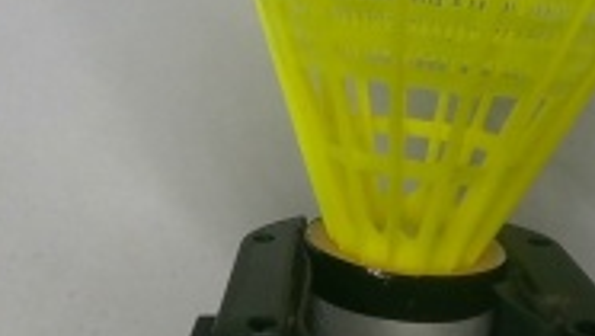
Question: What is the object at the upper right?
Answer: It is a yellow plastic shuttlecock.

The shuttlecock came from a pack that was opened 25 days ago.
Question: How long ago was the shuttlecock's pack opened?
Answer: 25 days ago

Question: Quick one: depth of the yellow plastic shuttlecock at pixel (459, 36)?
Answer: It's roughly 6.1 cm from the lens.

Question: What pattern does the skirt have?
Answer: It has an open grid of ribs and crossbars with gaps between them.

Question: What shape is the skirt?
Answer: It is a cone that widens toward the top of the picture.

